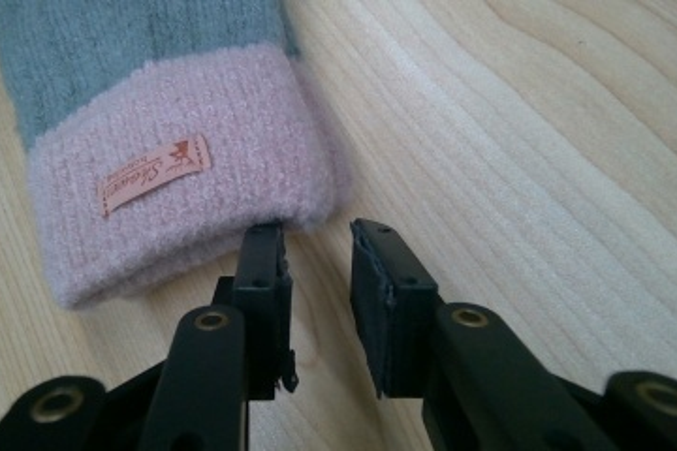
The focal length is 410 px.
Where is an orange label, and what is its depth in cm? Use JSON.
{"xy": [173, 160], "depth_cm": 11.4}
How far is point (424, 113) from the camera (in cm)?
12.6
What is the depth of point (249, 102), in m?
0.119
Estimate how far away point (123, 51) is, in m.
0.133
